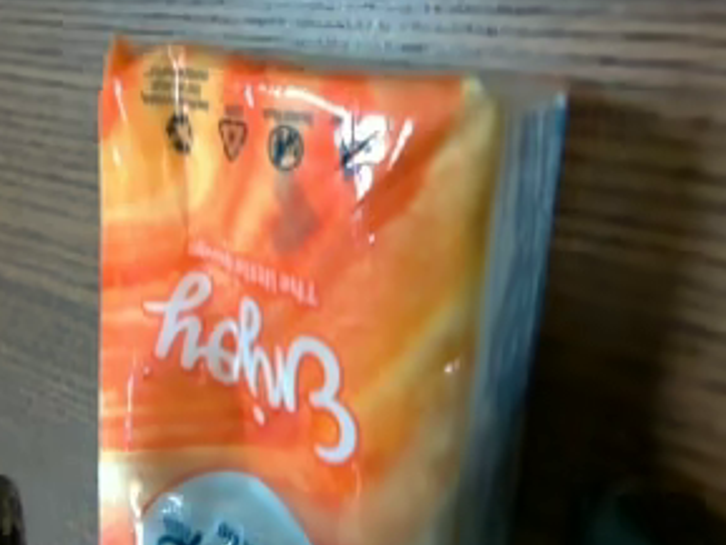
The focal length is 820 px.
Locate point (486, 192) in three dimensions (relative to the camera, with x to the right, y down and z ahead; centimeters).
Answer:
(1.0, -0.6, 6.5)

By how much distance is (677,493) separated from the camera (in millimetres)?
96

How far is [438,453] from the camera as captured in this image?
7.2 cm

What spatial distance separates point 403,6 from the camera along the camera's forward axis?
10.0cm

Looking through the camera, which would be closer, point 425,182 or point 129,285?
point 425,182

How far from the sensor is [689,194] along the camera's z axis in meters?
0.088

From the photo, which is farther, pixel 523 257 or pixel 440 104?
pixel 523 257

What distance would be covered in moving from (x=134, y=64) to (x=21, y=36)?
2.76 inches

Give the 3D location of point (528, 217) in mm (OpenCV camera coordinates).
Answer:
(16, -6, 81)

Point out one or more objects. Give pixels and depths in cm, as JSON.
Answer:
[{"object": "orange tissue pack", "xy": [292, 360], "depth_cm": 7.5}]

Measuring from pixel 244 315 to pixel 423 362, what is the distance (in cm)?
1.8

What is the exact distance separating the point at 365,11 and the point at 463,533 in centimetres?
6.3

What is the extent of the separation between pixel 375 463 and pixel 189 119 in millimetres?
36

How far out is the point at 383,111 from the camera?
0.211ft

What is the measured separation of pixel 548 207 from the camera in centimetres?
9.1

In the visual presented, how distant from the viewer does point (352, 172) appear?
6.6 cm

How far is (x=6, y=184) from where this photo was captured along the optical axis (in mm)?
146
